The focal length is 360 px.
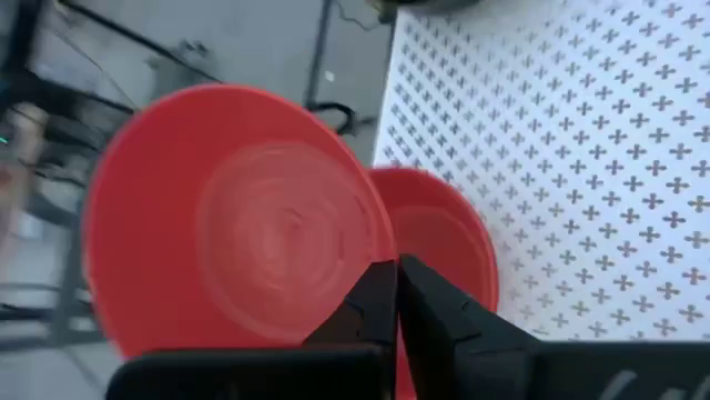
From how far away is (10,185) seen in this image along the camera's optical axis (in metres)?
1.736

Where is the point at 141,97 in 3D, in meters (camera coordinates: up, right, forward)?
(0.816, -1.658, 2.727)

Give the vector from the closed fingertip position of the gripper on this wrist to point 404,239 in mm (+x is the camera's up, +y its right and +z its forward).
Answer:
(-2, 18, 109)

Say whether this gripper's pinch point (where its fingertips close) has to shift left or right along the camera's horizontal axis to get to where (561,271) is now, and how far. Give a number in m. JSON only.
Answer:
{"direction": "right", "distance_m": 0.095}

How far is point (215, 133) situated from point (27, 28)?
2.545 m

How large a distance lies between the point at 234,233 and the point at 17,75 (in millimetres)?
2433

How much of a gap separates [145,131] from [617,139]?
21.4 centimetres

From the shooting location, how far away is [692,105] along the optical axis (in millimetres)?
163

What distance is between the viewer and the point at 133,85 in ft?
9.014

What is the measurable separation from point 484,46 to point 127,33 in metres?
2.655

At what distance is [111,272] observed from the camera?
0.434 feet

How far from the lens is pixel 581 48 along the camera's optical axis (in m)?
0.196

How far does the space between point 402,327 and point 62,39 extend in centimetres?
346.5

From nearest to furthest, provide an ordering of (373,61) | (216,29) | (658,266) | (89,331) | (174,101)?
(174,101)
(658,266)
(373,61)
(89,331)
(216,29)

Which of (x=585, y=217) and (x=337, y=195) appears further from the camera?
(x=585, y=217)

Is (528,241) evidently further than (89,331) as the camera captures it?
No

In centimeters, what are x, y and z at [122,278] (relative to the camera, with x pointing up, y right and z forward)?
(-2.8, -8.9, 13.4)

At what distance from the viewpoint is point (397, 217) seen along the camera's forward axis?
0.713ft

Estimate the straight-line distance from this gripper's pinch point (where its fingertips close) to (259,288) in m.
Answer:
0.069

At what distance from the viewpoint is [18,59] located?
181.2 centimetres

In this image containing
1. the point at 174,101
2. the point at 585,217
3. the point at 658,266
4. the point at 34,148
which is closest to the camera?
the point at 174,101

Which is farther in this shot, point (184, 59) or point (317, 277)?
point (184, 59)

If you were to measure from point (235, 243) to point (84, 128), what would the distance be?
7.525ft

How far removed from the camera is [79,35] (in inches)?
102.74

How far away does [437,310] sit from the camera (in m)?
0.070

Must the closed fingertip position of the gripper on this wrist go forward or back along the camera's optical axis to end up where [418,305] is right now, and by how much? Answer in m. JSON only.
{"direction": "back", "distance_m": 0.032}

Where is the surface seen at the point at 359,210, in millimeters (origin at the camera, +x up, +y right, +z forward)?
(-2, 1, 132)
